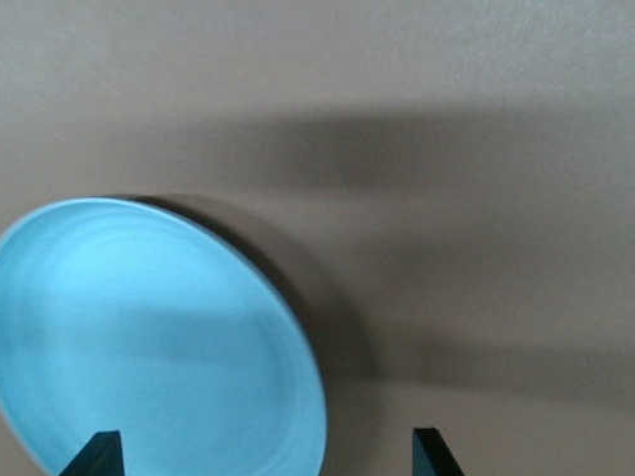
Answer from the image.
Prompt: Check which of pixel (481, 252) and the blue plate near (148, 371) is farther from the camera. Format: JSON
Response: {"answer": "blue plate near (148, 371)"}

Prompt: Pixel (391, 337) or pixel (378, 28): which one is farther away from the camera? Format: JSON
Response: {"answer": "pixel (391, 337)"}

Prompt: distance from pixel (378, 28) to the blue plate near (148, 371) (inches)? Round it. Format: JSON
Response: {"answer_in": 8}

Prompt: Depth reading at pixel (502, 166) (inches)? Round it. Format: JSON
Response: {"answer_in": 8}

